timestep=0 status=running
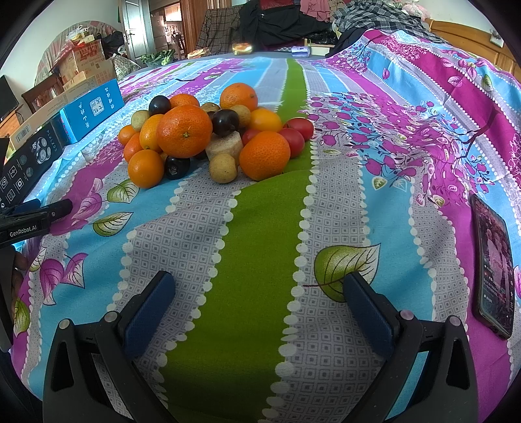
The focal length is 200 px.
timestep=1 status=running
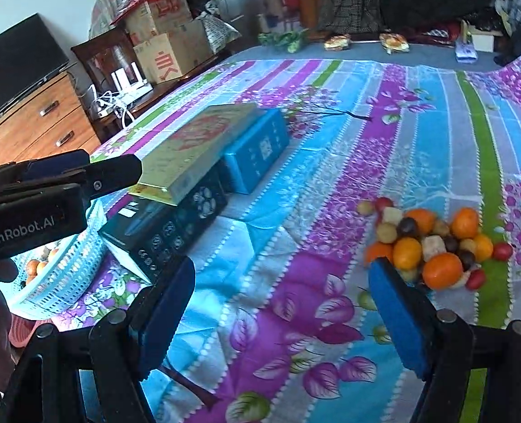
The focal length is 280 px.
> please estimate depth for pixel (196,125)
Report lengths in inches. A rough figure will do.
19 in.
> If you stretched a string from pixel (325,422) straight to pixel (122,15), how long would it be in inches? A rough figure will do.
84 in.
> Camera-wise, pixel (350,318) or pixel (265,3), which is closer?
Pixel (350,318).
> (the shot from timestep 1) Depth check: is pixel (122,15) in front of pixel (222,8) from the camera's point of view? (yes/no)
Yes.
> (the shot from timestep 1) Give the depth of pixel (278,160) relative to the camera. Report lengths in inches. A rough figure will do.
21 in.
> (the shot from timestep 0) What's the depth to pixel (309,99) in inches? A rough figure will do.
11 in.
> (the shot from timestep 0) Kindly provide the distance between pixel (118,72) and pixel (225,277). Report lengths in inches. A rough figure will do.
89 in.
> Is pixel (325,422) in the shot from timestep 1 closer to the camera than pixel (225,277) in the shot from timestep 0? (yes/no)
No.
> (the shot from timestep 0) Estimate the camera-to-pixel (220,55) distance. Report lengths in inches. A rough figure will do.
30 in.
